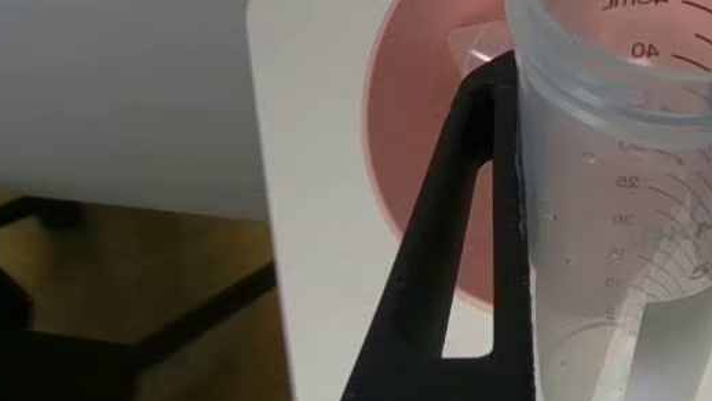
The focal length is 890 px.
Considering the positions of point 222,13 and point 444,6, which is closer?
point 444,6

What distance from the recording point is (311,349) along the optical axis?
0.43 meters

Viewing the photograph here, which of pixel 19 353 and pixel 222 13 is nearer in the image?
pixel 222 13

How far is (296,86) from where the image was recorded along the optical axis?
17.65 inches

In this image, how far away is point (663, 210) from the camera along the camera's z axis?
0.10m

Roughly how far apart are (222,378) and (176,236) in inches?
9.60

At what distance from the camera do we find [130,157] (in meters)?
0.75

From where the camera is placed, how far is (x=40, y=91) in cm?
57.7

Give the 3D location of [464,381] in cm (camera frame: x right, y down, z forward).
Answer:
(1.0, 1.5, 7.8)

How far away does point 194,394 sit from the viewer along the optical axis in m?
1.41

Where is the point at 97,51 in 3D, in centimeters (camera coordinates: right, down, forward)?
(-14.1, -8.5, 53.3)

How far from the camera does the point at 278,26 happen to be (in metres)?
0.46

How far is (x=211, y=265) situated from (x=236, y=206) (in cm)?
49.0

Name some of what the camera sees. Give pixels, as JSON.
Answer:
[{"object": "empty clear graduated tube", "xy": [649, 175]}]

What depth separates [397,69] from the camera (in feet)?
1.10

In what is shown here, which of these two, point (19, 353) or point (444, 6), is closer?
point (444, 6)

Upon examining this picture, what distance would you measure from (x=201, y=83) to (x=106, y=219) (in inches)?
40.17

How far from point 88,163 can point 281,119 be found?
337 millimetres
